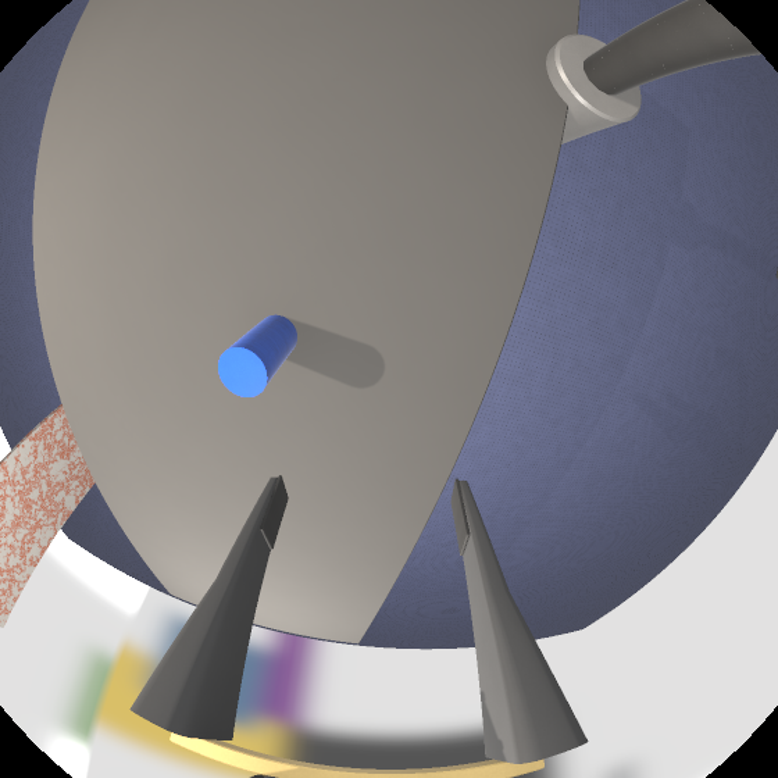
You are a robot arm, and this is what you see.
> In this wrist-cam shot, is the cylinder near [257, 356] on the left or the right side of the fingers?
Left
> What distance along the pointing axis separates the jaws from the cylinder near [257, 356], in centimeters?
Around 7.7cm
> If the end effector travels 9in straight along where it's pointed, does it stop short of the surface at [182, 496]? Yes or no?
No
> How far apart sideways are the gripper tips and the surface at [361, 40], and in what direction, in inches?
Left by 0.5in
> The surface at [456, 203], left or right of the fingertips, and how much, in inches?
Right by 2.3in
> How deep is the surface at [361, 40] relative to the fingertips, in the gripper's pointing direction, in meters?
Around 0.149m
